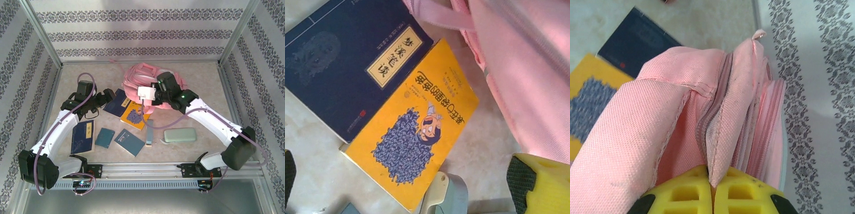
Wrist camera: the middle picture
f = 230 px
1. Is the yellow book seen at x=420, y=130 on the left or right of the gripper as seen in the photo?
Right.
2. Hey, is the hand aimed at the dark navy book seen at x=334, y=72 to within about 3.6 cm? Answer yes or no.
No.
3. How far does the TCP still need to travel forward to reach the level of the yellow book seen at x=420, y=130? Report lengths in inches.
7.2 in.
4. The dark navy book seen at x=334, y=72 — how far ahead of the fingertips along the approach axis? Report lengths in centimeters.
16.0 cm.
